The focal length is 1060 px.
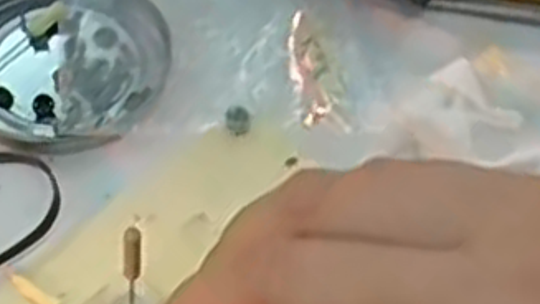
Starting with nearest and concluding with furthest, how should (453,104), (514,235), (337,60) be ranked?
(514,235), (453,104), (337,60)

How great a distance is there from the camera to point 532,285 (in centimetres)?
18.2

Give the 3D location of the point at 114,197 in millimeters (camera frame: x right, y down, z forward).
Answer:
(-51, 15, 351)

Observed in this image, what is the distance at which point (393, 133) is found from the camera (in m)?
0.37

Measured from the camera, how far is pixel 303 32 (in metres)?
0.39

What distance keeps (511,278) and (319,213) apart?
1.45 inches

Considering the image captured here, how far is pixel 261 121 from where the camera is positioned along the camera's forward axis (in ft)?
1.21

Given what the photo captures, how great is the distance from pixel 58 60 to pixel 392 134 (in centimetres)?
12.4

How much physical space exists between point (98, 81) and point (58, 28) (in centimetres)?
2.7

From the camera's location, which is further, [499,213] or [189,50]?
[189,50]

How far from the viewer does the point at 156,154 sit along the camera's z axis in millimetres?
357

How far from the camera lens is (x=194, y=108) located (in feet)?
1.21

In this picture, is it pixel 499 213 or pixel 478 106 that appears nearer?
pixel 499 213

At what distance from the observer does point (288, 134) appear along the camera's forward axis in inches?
14.45

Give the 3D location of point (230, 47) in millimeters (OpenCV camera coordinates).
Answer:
(-14, -38, 385)

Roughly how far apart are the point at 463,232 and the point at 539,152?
0.550ft

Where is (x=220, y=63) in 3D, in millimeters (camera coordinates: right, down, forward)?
(-18, -32, 381)

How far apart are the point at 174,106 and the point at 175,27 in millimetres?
37

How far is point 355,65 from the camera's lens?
15.30 inches

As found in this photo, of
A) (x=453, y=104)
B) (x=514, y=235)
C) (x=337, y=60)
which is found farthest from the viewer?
(x=337, y=60)

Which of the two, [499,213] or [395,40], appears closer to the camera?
[499,213]

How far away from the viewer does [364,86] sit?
15.07 inches

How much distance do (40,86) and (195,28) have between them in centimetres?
6.0
